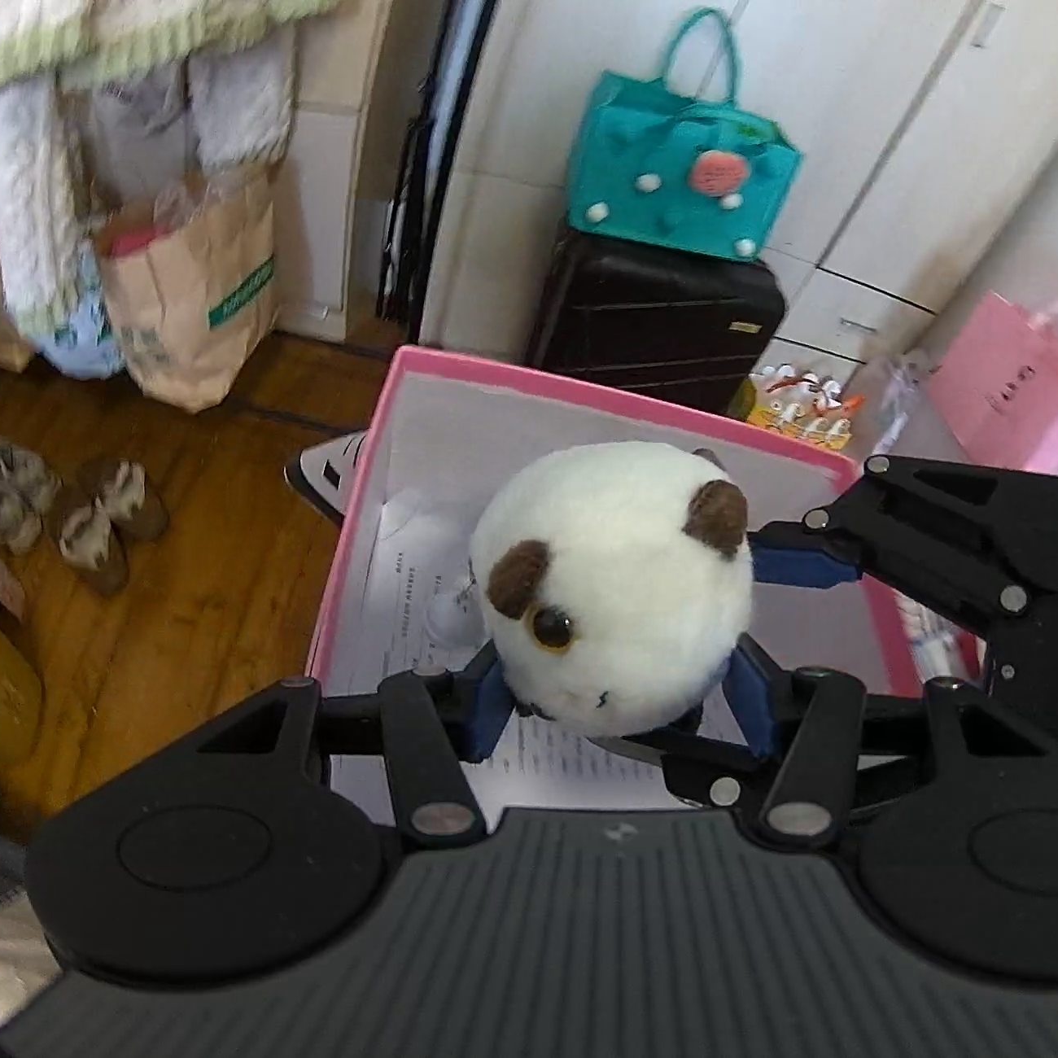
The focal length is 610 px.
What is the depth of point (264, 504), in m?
0.93
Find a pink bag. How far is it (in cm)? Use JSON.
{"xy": [1013, 391], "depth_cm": 87.1}
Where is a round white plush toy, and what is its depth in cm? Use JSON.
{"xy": [614, 579], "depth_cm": 11.3}
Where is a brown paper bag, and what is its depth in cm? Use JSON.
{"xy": [191, 286], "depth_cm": 67.9}
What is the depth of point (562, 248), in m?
0.82
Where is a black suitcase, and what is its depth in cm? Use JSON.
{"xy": [655, 310], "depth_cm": 83.7}
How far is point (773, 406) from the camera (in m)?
1.24
